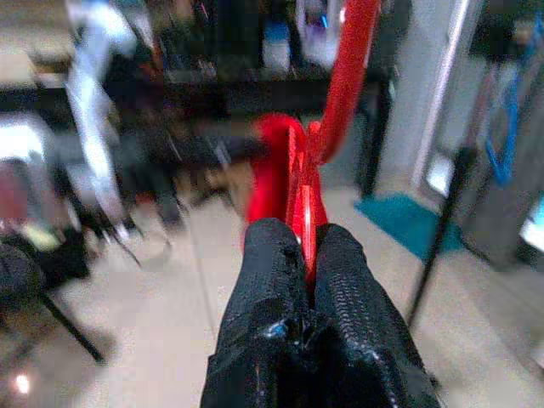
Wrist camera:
- Seen from the camera, which is farther off, the surface at <456, 179> or the surface at <468, 378>? Answer in a sentence.
- Of the surface at <456, 179> and the surface at <468, 378>, the one with the larger depth is the surface at <468, 378>.
- Estimate the distance that separates the surface at <467, 388> and the surface at <457, 392>. Answer in a sentence.
- The straight-line distance between the surface at <467, 388> and the surface at <457, 392> is 0.034 metres.
- Find the distance between the surface at <457, 392> and the camera. Answer in a sentence.
- The surface at <457, 392> has a depth from the camera of 0.897 metres.
- Roughly how far is the surface at <59, 210> from the surface at <528, 85> in the actual scene? Answer in a sentence.
- The surface at <59, 210> and the surface at <528, 85> are 1.314 metres apart.
- camera to the surface at <467, 388> distance pls
Answer in a sentence.
- From where the picture was taken, the surface at <467, 388> is about 0.908 metres away.
- dist the surface at <456, 179> to the surface at <468, 378>? Answer in a sentence.
- The estimated distance from the surface at <468, 378> to the surface at <456, 179> is 0.665 metres.
- Identify whichever of the surface at <110, 140> and the surface at <528, 85> lies farther from the camera. Answer in a sentence.
- Comparing the surface at <110, 140> with the surface at <528, 85>, the object at greater depth is the surface at <528, 85>.
